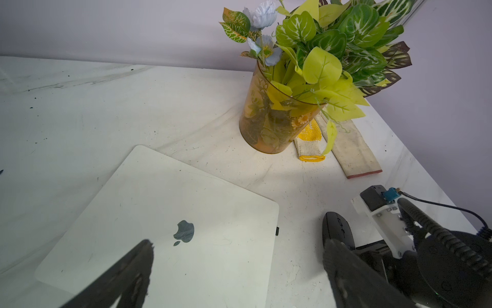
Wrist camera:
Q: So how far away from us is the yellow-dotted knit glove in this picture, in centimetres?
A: 47.4cm
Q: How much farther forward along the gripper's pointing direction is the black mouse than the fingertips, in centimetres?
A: 17.3cm
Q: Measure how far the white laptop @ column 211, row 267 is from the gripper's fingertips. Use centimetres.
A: 21.3cm
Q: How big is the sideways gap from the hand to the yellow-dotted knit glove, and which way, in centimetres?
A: 17.7cm right
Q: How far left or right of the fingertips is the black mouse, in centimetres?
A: 18.6cm right
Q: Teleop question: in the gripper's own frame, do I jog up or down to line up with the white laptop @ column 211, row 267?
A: down
